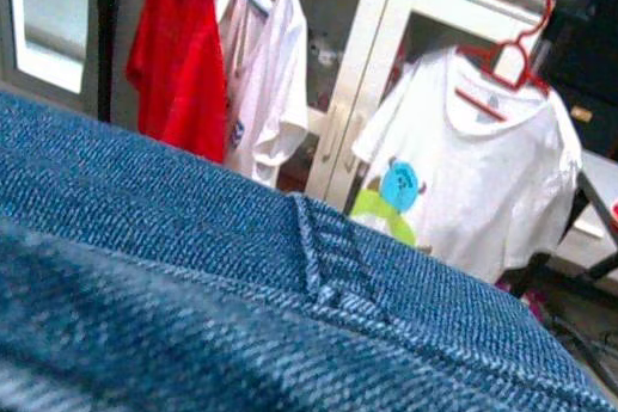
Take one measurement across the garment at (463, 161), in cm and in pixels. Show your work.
True size ~ 38.6 cm
Edges: (371, 120), (569, 208)
Apparent size = sqrt((569 - 371)**2 + (208 - 120)**2) = 217 px
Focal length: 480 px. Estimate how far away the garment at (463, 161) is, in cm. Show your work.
Distance = focal length * true size / apparent size = 480 * 38.6 / 217 = 85.4 cm
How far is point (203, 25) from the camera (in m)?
0.67
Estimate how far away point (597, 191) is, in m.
0.69
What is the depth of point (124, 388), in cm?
6.6
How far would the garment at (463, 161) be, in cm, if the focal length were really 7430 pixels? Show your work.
Distance = focal length * true size / apparent size = 7430 * 38.6 / 217 = 1321.6 cm
